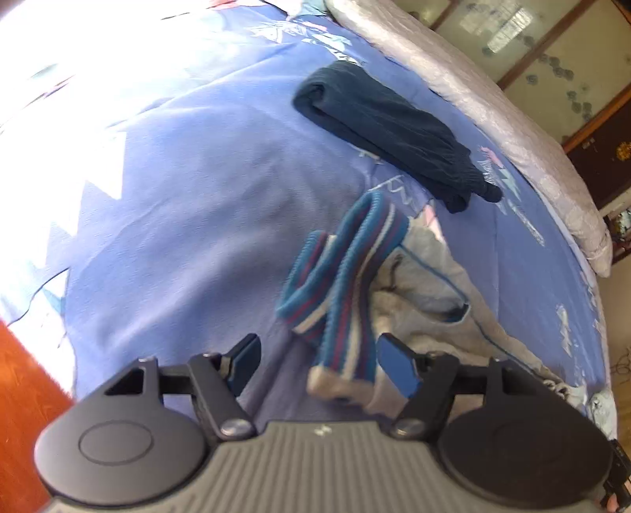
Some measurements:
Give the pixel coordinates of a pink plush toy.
Pink plush toy not found
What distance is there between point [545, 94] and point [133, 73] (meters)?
2.322
